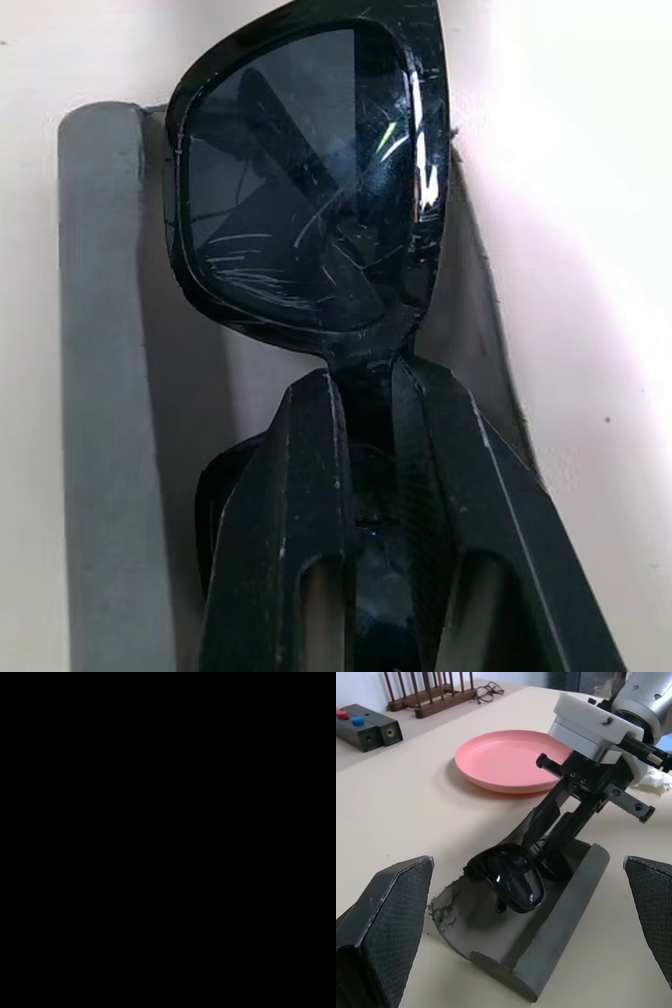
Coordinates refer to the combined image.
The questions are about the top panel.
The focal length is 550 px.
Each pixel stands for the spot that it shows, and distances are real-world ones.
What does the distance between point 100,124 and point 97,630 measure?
0.10 metres

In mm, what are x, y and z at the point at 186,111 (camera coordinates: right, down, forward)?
(-27, -41, 98)

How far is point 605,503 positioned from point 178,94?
0.13 meters

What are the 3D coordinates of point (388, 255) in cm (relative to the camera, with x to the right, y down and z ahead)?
(0.9, -1.4, 9.4)

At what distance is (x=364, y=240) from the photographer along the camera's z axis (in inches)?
3.74

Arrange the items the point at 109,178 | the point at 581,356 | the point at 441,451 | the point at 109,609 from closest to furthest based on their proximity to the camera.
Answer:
the point at 441,451
the point at 109,609
the point at 109,178
the point at 581,356

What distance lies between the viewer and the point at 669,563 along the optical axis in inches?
5.30

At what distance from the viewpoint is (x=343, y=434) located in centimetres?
7.6

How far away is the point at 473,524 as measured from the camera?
0.06 m

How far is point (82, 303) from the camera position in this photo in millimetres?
106

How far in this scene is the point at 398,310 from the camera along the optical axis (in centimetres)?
9.4

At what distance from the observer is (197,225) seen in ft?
0.32

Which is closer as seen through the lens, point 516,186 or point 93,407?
point 93,407

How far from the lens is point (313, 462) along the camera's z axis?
0.07 metres

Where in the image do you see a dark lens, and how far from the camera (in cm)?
[295,209], 9.7 cm

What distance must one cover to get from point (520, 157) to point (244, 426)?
0.382 feet

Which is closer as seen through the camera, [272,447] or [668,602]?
[272,447]

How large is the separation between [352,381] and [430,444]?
0.03 meters
